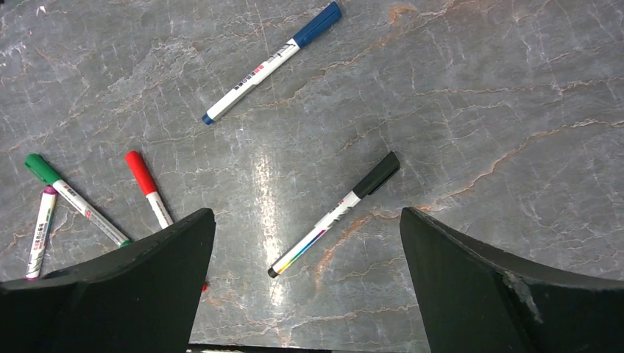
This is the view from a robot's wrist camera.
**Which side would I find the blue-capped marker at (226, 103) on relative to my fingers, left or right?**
left

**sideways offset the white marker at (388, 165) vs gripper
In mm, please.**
right by 59 mm

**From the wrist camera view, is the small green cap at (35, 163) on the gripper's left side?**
yes

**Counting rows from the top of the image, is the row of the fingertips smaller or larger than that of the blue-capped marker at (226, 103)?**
larger

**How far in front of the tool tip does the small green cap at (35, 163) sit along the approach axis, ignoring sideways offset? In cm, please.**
12.4 cm

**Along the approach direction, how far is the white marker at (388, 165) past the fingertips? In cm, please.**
7.5 cm

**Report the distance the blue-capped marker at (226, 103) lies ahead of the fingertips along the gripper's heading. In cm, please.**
13.0 cm

